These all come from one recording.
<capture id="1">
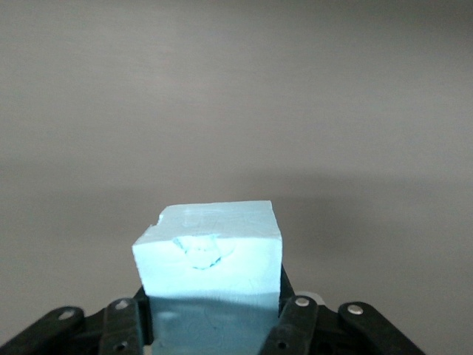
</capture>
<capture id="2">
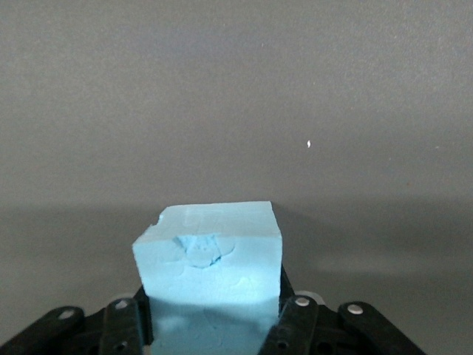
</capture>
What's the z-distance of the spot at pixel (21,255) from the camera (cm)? 17.9
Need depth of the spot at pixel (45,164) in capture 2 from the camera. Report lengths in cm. 17.1
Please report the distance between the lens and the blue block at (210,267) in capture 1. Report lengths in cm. 11.7
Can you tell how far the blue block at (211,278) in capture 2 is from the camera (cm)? 11.3
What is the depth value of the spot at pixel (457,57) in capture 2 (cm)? 15.6
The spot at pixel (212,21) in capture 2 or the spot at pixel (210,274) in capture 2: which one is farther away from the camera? spot at pixel (212,21) in capture 2
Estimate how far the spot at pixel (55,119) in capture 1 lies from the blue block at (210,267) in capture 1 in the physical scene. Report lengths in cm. 34.9
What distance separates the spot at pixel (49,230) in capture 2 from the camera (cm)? 17.7
